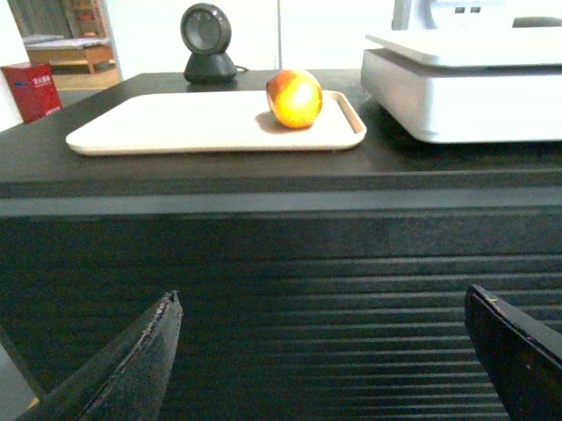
Depth-wise, of the mango near <293, 99> and the scale near <466, 104>, the nearer is the scale.
